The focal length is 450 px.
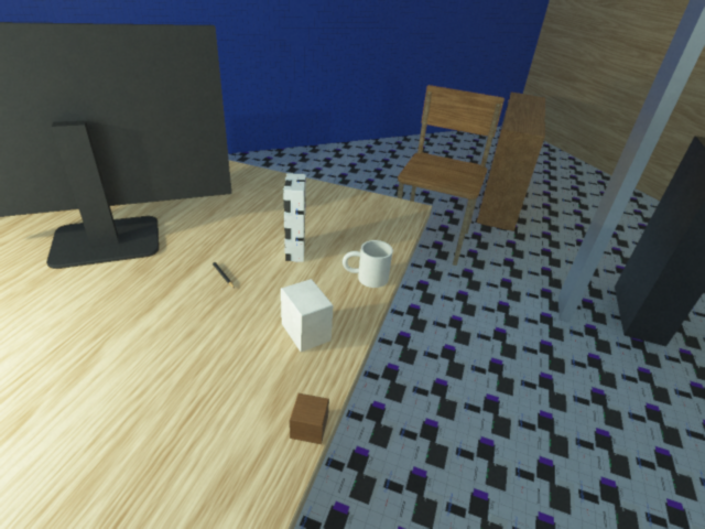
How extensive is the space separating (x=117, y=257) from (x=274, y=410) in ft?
1.73

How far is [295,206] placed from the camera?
938 millimetres

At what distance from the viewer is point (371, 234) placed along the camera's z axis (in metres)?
1.14

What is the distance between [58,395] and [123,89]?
56.0 cm

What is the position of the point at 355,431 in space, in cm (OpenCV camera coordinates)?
(1.0, 62.9, 170.6)

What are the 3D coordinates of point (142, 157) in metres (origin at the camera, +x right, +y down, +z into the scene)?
(-0.439, -0.225, 0.948)

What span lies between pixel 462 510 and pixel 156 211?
52.22 inches

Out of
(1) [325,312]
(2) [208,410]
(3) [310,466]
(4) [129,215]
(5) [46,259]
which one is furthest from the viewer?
(4) [129,215]

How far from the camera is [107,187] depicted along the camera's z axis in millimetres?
960

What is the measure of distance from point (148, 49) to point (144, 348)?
0.55 metres

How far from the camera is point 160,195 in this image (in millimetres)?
1009

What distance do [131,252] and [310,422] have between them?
60.3 cm

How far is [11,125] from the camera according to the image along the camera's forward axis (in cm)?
83.6

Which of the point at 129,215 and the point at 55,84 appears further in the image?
the point at 129,215

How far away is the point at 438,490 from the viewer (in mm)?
1545

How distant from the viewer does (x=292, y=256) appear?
3.322ft

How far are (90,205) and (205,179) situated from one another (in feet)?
0.78

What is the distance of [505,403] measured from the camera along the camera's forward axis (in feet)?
6.09

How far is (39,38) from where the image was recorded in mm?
776

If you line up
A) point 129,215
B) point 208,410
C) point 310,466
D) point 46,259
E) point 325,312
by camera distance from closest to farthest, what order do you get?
point 310,466, point 208,410, point 325,312, point 46,259, point 129,215

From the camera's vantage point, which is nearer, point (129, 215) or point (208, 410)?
point (208, 410)

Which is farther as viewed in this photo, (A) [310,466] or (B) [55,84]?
(B) [55,84]

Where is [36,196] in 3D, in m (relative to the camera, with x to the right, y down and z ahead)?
(-0.643, -0.138, 0.923)
